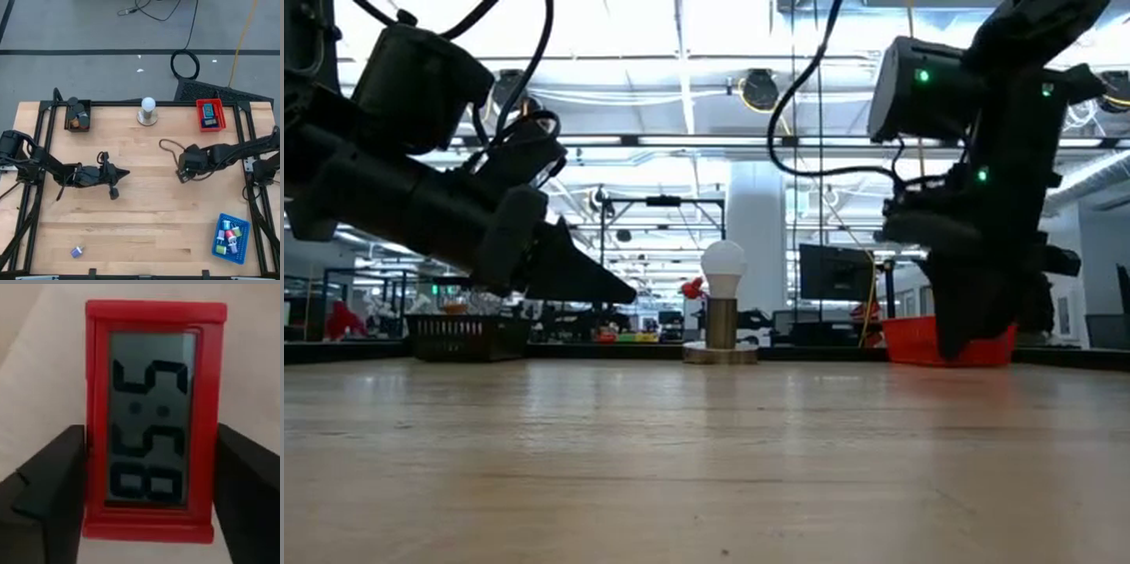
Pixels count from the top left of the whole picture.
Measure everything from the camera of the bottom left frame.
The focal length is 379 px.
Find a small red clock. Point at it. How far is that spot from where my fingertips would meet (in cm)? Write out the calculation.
Where the fingertips would meet: pixel (145, 439), depth ≈ 10.9 cm
Small red clock: pixel (155, 420), depth ≈ 9.7 cm
Forward = object depth − fingertip depth = 9.7 − 10.9 = -1.2 cm
Right of the fingertips ≈ 0.2 cm
Down from the fingertips ≈ -0.7 cm
Straight-line distance = √(forward² + right² + down²) = √((-1.2)² + 0.2² + (-0.7)²) = 1.4 cm
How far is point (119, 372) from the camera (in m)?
0.096
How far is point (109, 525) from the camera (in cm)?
9.6
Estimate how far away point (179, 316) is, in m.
0.092
